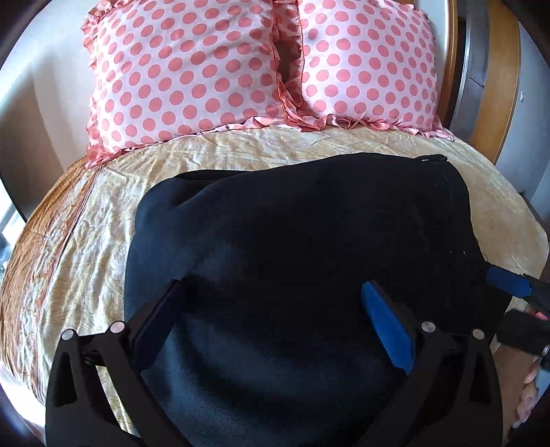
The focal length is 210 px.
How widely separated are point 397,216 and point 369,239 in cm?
3.0

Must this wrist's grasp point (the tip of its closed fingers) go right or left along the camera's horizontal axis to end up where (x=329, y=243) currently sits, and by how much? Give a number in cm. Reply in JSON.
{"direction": "right", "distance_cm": 3.1}

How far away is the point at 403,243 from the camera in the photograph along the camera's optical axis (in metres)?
0.117

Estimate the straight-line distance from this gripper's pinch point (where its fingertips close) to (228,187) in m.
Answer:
0.066

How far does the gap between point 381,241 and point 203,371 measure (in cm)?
12.5

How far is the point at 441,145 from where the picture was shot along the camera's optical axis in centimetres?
36.9

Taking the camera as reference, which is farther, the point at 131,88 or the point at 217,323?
the point at 131,88

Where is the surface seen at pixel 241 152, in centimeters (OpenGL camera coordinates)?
(-5.1, 11.0, -30.5)

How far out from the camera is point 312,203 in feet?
0.417

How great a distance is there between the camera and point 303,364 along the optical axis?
3.35 inches

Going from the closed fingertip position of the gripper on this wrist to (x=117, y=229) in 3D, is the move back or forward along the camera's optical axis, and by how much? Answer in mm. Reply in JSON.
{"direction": "forward", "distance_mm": 71}

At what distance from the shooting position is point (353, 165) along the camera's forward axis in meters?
0.145

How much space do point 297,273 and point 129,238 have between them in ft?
0.626

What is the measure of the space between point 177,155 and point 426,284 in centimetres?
36.8

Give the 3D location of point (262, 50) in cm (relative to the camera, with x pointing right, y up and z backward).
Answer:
(-2.3, 34.0, -30.7)

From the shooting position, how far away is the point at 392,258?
0.369 feet

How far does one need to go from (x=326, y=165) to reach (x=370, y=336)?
117 mm

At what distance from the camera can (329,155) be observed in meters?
0.301

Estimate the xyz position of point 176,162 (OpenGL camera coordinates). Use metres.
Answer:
(-0.155, 0.098, -0.298)

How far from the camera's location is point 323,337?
9.2cm

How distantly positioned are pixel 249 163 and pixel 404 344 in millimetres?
272

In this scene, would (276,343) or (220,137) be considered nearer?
(276,343)

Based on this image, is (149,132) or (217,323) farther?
(149,132)

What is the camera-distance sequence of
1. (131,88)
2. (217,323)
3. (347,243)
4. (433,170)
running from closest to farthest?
(217,323), (347,243), (433,170), (131,88)

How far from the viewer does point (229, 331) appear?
9.3 centimetres

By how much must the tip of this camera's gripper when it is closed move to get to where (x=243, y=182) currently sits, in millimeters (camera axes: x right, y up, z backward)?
(-20, 62, -5)

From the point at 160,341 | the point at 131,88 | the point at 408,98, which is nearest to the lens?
the point at 160,341
